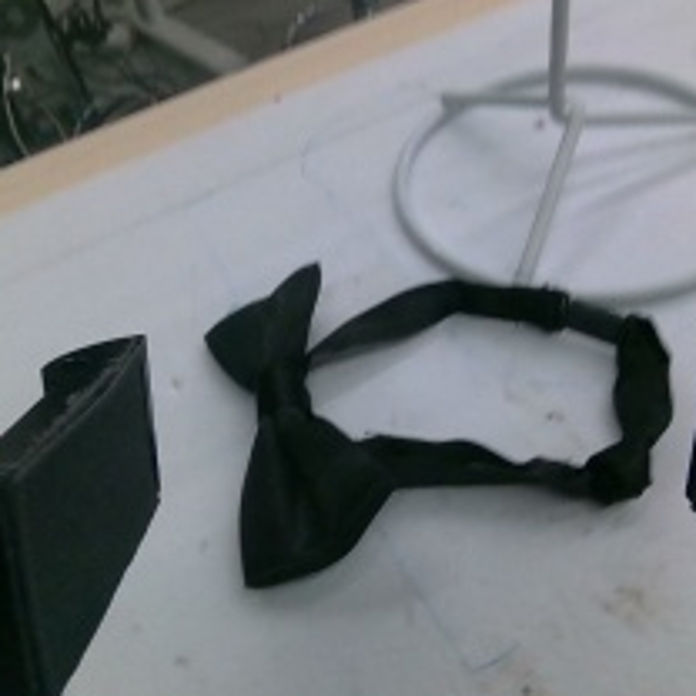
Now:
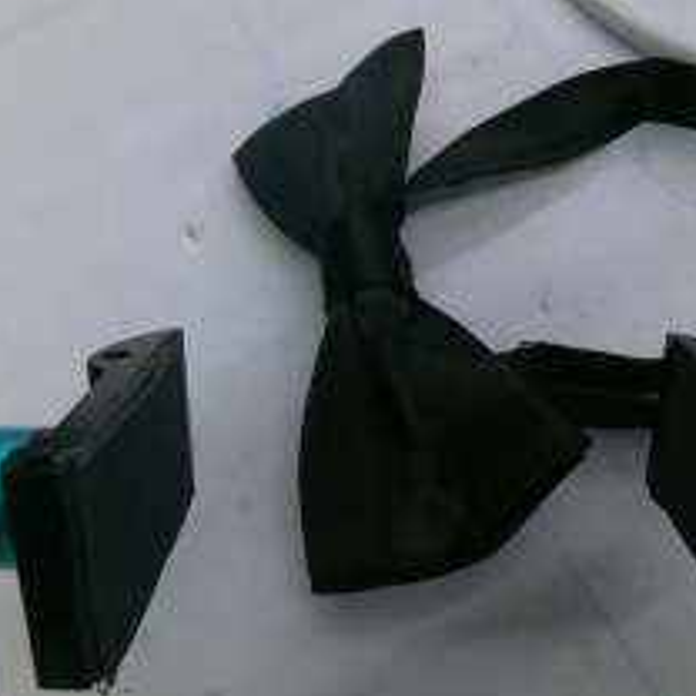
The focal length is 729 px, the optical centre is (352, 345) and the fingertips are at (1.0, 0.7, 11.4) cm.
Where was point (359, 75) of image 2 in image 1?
[283, 288]
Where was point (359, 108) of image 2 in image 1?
[281, 308]
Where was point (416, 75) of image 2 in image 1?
[317, 288]
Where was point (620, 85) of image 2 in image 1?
[437, 293]
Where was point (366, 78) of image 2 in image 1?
[286, 290]
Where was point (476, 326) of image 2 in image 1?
[345, 427]
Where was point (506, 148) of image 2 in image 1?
[371, 331]
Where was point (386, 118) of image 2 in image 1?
[297, 313]
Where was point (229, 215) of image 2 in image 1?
[200, 372]
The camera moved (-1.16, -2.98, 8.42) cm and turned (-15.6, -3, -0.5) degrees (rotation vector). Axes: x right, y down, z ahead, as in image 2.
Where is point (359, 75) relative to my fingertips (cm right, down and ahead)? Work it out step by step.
In image 1: (283, 288)
Lens distortion: small
With the camera's turn undone = (283, 288) rotated by (15.6, 3, 0.5) degrees = (320, 79)
Parallax in x = 320 − 359 = -39 px
Pixels from centre = 320 − 352 = -32 px
Depth = (focal length × move right − pixels from centre × move ahead) ÷ parallax = (729 × (-1.16) − (-32) × 8.42) ÷ (-39) = (-845.64 − (-269.44)) ÷ (-39) = -576.2 ÷ (-39) = 14.8 cm
Right of the camera = (x − centre x) × depth ÷ focal length = (359 − 352) × 14.8 ÷ 729 = 0.1 cm
Down from the camera = (y − centre y) × depth ÷ focal length = (75 − 345) × 14.8 ÷ 729 = -5.5 cm
Offset = (right, down, depth) − fingertips = (0.1, -5.5, 14.8) − (1.0, 0.7, 11.4) = (-0.9, -6.2, 3.4) cm
Between the fingers? no
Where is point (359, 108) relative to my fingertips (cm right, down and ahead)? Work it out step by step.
In image 1: (281, 308)
Lens distortion: small
With the camera's turn undone = (281, 308) rotated by (15.6, 3, 0.5) degrees = (318, 101)
Parallax in x = 318 − 359 = -41 px
Pixels from centre = 318 − 352 = -34 px
Depth = (focal length × move right − pixels from centre × move ahead) ÷ parallax = (729 × (-1.16) − (-34) × 8.42) ÷ (-41) = (-845.64 − (-286.28)) ÷ (-41) = -559.36 ÷ (-41) = 13.6 cm
Right of the camera = (x − centre x) × depth ÷ focal length = (359 − 352) × 13.6 ÷ 729 = 0.1 cm
Down from the camera = (y − centre y) × depth ÷ focal length = (108 − 345) × 13.6 ÷ 729 = -4.4 cm
Offset = (right, down, depth) − fingertips = (0.1, -4.4, 13.6) − (1.0, 0.7, 11.4) = (-0.9, -5.1, 2.2) cm
Between the fingers? no
